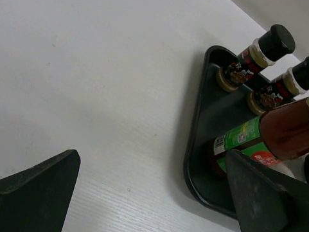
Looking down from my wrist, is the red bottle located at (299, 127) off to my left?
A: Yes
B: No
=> B
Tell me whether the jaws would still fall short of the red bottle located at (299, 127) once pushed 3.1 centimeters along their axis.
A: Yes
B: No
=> A
